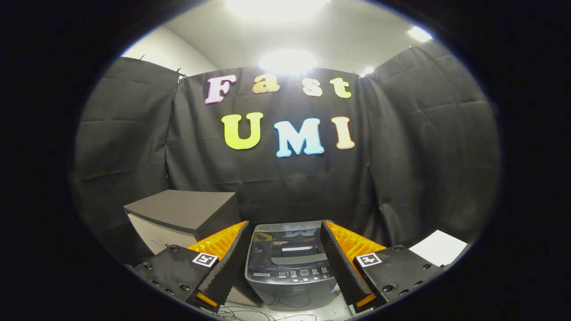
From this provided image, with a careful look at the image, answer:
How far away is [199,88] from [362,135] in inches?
58.79

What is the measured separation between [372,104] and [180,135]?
1.60 meters

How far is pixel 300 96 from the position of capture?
1067 millimetres

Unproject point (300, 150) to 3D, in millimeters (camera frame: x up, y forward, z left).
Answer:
(134, 1061, -85)

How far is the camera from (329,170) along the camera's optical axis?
42.31 inches

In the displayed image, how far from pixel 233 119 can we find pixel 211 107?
0.25m

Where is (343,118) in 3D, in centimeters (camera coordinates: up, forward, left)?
(44.8, 107.3, -43.9)

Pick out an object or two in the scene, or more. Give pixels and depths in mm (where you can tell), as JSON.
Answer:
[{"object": "control panel", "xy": [291, 273], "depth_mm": 338}, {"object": "small square black-and-white marker", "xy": [205, 259], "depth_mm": 59}, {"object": "white sheet", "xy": [439, 247]}, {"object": "low box", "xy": [183, 214], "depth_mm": 305}, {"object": "pale floor", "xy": [285, 314]}]

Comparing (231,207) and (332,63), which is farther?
(332,63)

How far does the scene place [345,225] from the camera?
1.11 meters

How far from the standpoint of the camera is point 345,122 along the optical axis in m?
1.07

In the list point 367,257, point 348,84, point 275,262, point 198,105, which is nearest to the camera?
point 367,257

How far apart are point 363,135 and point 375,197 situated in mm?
592

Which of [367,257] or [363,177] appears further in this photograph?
[363,177]

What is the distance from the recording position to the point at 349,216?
110.5cm

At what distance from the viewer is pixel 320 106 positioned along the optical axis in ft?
3.53

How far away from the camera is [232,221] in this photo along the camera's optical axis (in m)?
0.46

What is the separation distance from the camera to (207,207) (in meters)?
0.37
